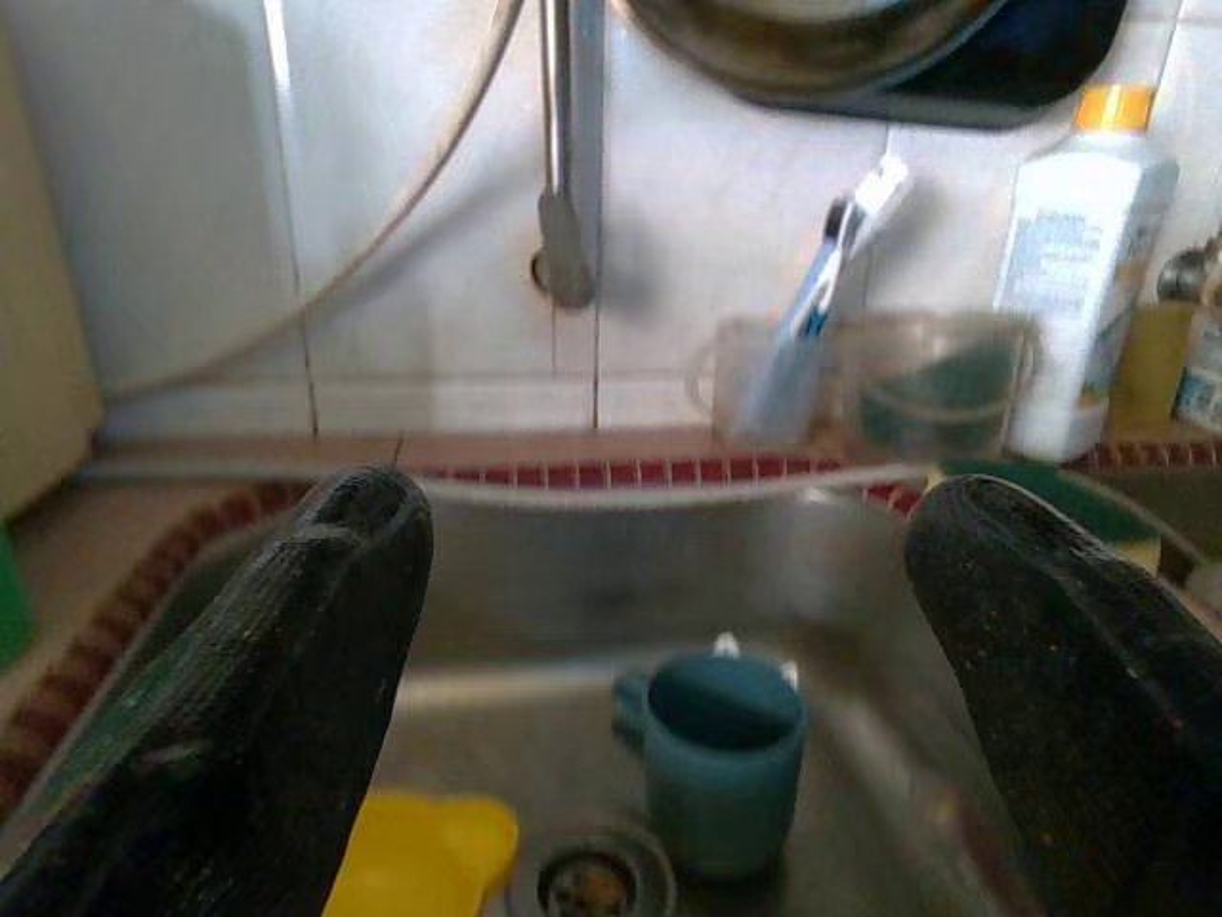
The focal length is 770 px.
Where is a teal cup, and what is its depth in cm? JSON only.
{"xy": [715, 725], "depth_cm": 41.5}
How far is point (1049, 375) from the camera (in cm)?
49.4
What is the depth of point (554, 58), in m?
0.428
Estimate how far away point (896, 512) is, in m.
0.450
